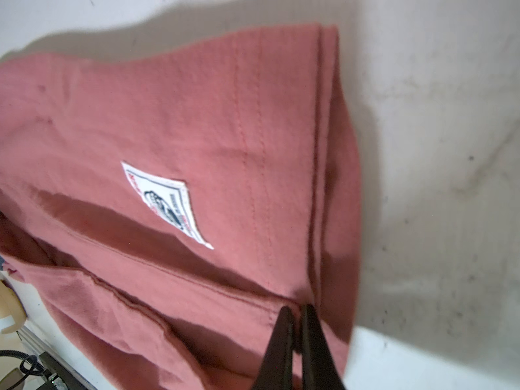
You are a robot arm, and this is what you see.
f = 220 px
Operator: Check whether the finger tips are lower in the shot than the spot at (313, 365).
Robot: No.
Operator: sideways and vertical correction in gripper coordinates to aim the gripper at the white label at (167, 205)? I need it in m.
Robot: You'd move 0.059 meters to the left and 0.038 meters up.
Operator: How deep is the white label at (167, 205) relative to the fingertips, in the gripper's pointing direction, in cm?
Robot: 2.7 centimeters forward.
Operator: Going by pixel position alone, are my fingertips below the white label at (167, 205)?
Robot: Yes.
